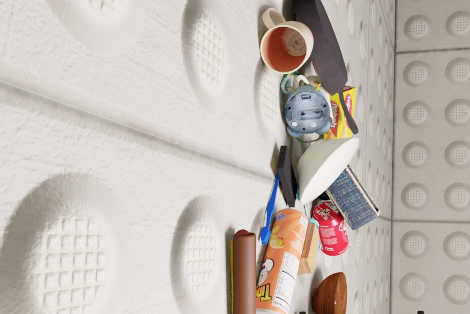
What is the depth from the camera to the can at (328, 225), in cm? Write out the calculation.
Opposite edges: (322, 201), (338, 255)
True size parallel to the image plane ≈ 13.9 cm
Apparent size = √((338 − 322)² + (255 − 201)²) = 56 px
Focal length ≈ 510 px
Depth = focal length × true size ÷ apparent size = 510 × 13.9 ÷ 56 = 126.6 cm
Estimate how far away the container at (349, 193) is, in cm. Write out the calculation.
Opposite edges: (337, 177), (368, 223)
True size parallel to the image plane ≈ 12.9 cm
Apparent size = √((368 − 337)² + (223 − 177)²) = 55 px
Depth = focal length × true size ÷ apparent size = 510 × 12.9 ÷ 55 = 119.6 cm
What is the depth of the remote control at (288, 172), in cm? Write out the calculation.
Opposite edges: (280, 146), (293, 207)
True size parallel to the image plane ≈ 12.1 cm
Apparent size = √((293 − 280)² + (207 − 146)²) = 62 px
Depth = focal length × true size ÷ apparent size = 510 × 12.1 ÷ 62 = 99.5 cm
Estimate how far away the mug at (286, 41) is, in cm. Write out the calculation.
Opposite edges: (275, 8), (275, 72)
True size parallel to the image plane ≈ 11.2 cm
Apparent size = 72 − 8 = 64 px
Depth = focal length × true size ÷ apparent size = 510 × 11.2 ÷ 64 = 89.2 cm
